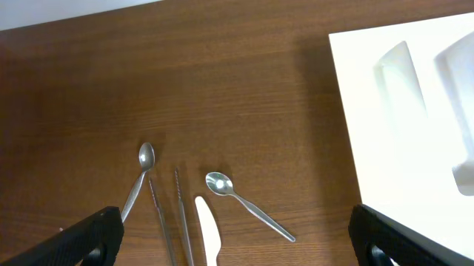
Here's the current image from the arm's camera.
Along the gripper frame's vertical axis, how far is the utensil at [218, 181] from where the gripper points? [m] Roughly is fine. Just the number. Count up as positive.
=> -0.13
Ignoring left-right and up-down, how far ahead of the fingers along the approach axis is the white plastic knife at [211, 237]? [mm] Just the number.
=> 156
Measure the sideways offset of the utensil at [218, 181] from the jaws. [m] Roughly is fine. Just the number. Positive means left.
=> +0.03
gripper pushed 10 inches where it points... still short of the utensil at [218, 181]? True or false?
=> false
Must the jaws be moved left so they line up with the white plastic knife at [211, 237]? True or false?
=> true
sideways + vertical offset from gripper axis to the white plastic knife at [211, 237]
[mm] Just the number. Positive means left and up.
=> +36, -193
